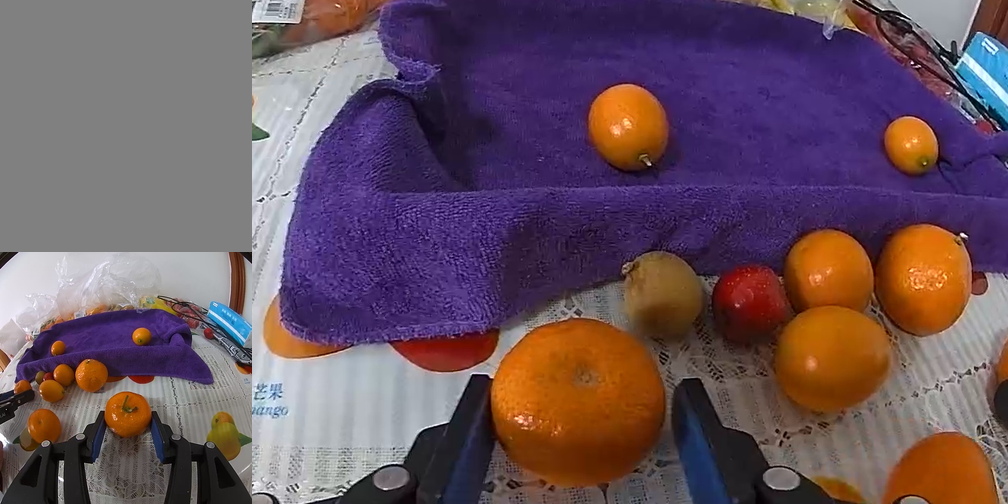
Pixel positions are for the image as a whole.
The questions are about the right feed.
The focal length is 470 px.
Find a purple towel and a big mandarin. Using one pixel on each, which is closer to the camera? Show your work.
Purple towel: at (517, 197), depth ≈ 11.9 cm
Big mandarin: at (579, 400), depth ≈ 9.8 cm
Compare the depths: 9.8 < 11.9
Answer: big mandarin
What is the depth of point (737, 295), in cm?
13.5
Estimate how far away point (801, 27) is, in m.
0.285
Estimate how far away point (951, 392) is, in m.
0.139
